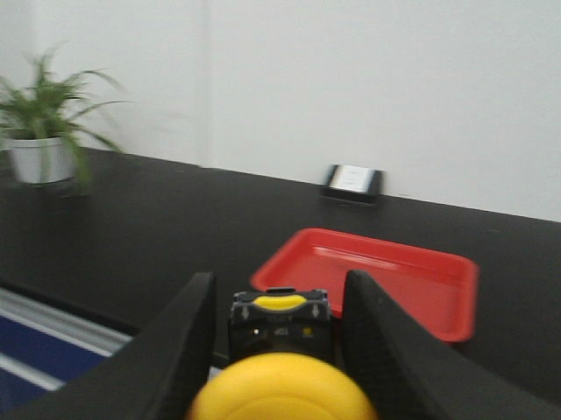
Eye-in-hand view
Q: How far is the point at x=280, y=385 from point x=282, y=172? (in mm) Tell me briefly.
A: Straight line: 1239 mm.
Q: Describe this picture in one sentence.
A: A gripper with dark fingers and a black and yellow item between them faces a black surface with a shallow red tray, a small black object with a pale top, and a leafy plant in a white pot.
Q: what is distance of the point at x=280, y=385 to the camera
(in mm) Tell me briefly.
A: Close to 85 mm.
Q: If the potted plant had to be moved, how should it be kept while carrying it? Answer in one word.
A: Upright
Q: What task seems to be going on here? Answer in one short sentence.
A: The gripper seems to be working near a red tray, perhaps to place something in it.
